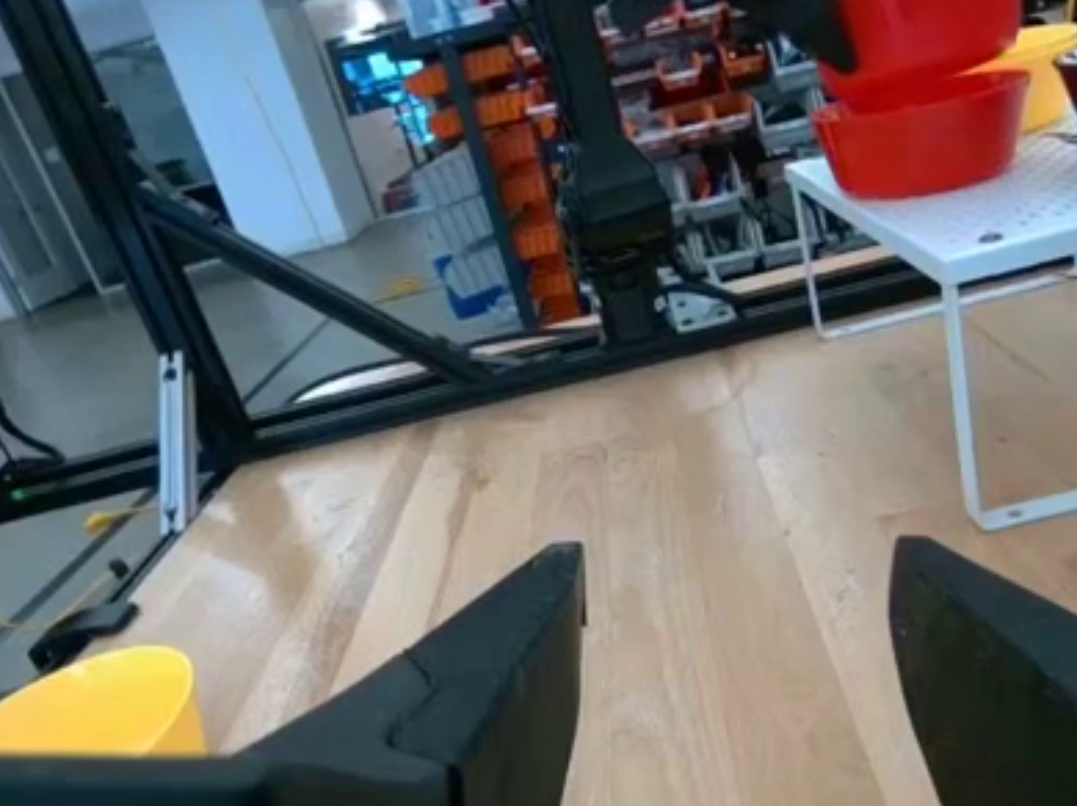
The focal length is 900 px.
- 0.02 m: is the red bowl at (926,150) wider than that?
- Yes.
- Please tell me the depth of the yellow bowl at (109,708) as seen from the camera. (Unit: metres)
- 0.415 m.
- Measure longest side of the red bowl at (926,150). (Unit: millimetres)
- 101 mm.
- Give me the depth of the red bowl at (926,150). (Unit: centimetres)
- 46.7 cm.
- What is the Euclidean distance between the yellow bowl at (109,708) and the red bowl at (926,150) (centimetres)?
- 48.6 cm.
